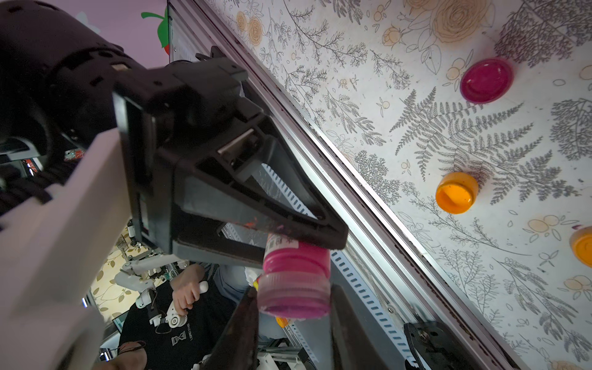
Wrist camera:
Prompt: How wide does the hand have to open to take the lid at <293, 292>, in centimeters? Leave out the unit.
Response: 2.0

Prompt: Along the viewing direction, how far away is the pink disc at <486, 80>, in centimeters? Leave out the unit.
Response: 16.5

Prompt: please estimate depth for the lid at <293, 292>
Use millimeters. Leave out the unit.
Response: 84

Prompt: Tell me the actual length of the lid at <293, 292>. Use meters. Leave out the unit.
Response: 0.030

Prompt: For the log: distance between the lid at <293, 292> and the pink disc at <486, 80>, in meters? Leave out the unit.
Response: 0.210

